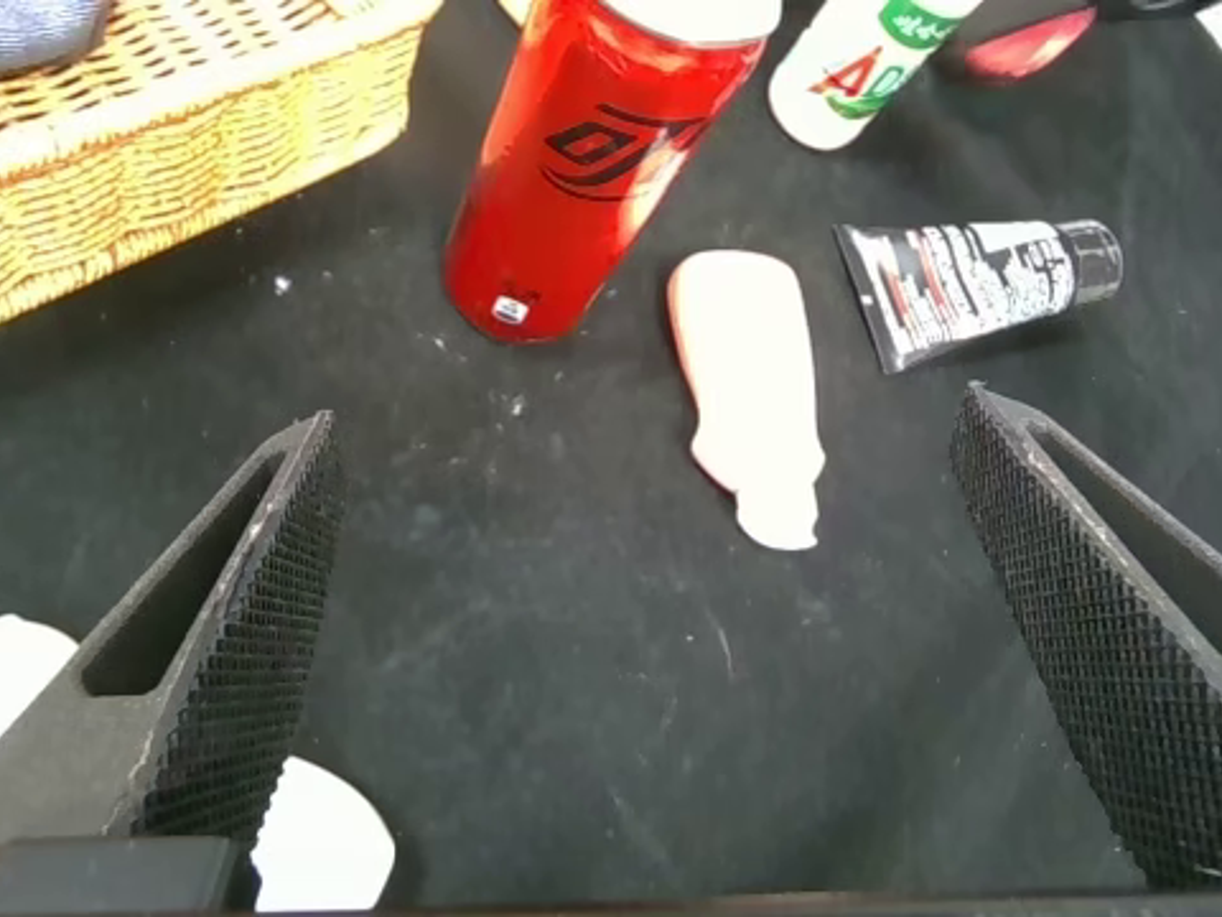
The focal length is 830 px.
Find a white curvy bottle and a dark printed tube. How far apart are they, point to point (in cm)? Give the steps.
White curvy bottle: at (737, 291), depth: about 31.6 cm
Dark printed tube: at (958, 281), depth: about 37.4 cm
Offset in the image plane: about 11.4 cm
Depth offset = 37.4 - 31.6 = 5.8 cm
Total distance = sqrt(offset in the image plane^2 + depth offset^2) = sqrt(11.4^2 + 5.8^2) = 12.8 cm
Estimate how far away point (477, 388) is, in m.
0.289
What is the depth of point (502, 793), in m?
0.245
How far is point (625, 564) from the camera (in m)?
0.286
